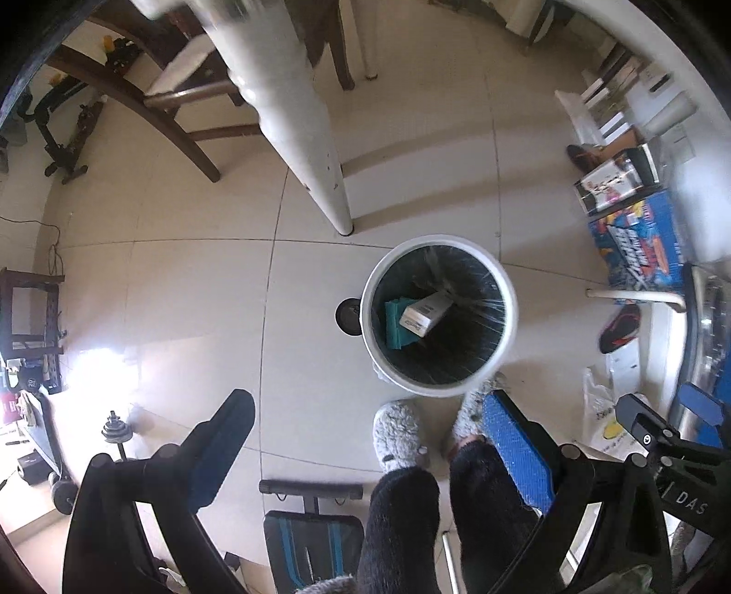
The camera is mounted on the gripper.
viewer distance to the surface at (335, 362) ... 67.7 cm
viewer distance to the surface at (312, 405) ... 67.3 cm
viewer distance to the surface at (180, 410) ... 69.4 cm
